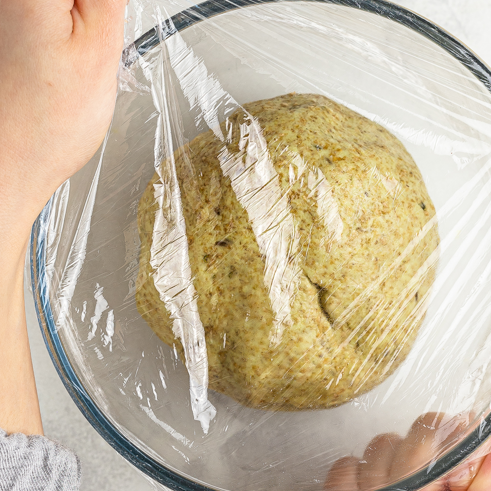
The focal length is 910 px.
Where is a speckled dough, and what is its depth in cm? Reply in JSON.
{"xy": [297, 252], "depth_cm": 35.1}
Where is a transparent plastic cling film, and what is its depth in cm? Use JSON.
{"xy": [302, 258], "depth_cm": 35.2}
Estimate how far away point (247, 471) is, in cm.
39.4
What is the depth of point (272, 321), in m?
0.35
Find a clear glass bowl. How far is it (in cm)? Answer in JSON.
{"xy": [462, 298], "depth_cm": 39.4}
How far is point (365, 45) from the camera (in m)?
0.39
